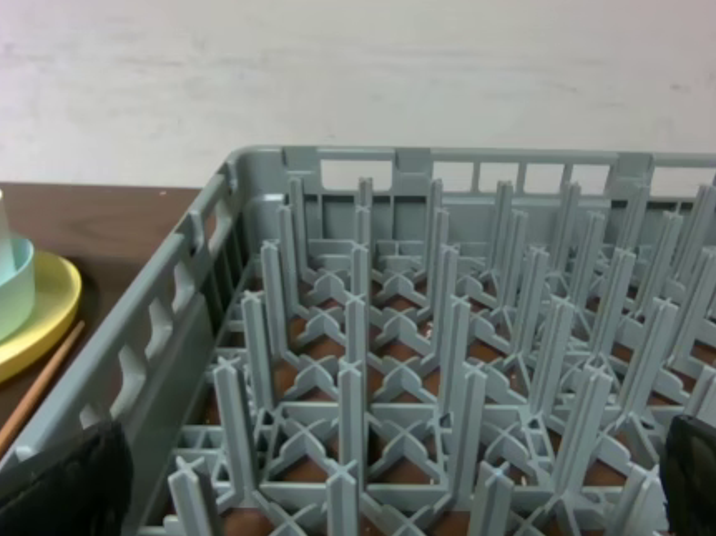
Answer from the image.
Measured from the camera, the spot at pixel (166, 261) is 29.9 cm away.
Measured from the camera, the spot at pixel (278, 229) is 48.6 cm away.
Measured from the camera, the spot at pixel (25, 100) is 60.8 cm away.
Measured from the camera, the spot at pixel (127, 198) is 61.3 cm away.
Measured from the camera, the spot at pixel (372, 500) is 26.4 cm away.
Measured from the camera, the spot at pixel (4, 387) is 34.7 cm away.
